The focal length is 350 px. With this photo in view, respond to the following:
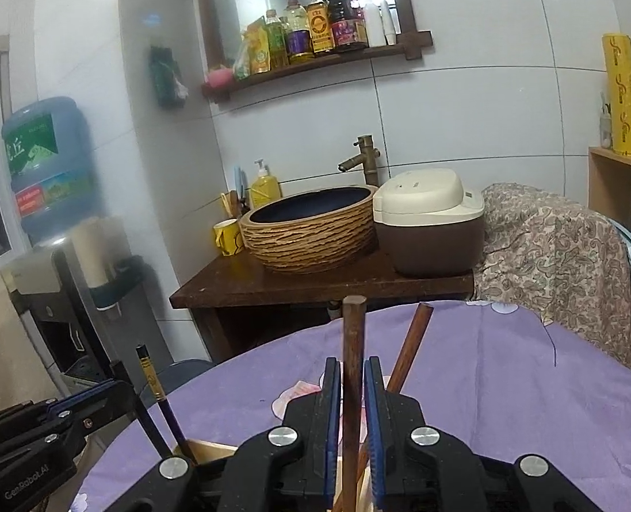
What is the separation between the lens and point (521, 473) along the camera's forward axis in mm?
53

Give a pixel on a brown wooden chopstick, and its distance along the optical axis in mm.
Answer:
(352,345), 125 mm

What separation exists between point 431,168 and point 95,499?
3.849ft

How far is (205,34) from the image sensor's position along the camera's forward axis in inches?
41.95

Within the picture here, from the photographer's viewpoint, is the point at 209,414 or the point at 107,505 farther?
the point at 209,414

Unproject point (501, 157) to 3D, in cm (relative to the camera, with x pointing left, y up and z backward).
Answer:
(-58.6, 32.5, -98.9)

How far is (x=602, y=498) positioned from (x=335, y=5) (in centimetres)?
120.0

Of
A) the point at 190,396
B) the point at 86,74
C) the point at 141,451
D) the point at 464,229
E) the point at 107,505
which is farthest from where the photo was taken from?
the point at 86,74

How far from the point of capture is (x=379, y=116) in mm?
1055

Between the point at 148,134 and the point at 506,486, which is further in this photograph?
the point at 148,134

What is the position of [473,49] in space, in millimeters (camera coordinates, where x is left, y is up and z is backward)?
(-469, 655, -884)

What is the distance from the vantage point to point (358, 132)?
1.092 meters

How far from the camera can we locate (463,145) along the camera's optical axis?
1.013 meters

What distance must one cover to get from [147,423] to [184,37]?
4.169 ft

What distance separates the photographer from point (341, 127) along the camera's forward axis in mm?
1101

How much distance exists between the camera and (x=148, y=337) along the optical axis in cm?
104.5

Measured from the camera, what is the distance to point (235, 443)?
394 millimetres

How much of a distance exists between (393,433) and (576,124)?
4.034 ft
